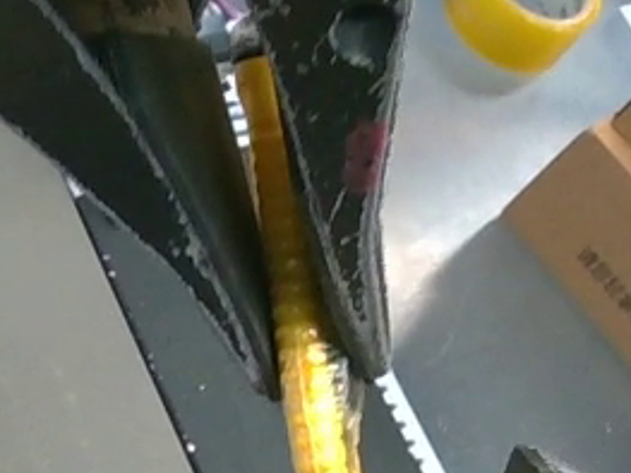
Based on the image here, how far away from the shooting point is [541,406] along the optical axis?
0.549m

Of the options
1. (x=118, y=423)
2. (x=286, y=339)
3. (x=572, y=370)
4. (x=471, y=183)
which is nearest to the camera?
(x=286, y=339)

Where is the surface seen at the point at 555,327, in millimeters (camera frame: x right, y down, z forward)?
(145, 57, 583)

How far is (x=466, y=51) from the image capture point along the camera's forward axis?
0.675m

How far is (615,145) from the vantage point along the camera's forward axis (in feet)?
1.748

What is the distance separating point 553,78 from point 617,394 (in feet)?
0.784

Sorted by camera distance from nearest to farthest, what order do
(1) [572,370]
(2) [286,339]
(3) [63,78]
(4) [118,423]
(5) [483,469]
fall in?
(3) [63,78] → (2) [286,339] → (4) [118,423] → (5) [483,469] → (1) [572,370]

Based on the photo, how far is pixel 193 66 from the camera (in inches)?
5.94

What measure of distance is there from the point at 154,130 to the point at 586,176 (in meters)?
0.457

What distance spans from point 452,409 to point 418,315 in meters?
0.058

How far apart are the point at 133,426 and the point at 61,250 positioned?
0.103m

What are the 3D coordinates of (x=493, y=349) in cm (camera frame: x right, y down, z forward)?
(10.3, 6.7, 55.7)

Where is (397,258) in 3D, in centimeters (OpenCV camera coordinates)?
(4.7, 1.4, 56.5)

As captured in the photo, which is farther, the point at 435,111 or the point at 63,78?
the point at 435,111

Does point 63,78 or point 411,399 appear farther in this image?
point 411,399

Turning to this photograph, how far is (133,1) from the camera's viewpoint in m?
0.128

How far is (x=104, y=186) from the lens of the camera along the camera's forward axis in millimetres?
128

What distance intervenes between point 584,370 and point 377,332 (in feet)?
1.466

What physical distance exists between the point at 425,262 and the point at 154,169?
45.5 cm

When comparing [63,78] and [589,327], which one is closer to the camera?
[63,78]

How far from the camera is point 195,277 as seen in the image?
0.471 ft

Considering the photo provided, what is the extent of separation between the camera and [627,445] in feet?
1.829

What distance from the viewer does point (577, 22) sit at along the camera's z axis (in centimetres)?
66.1
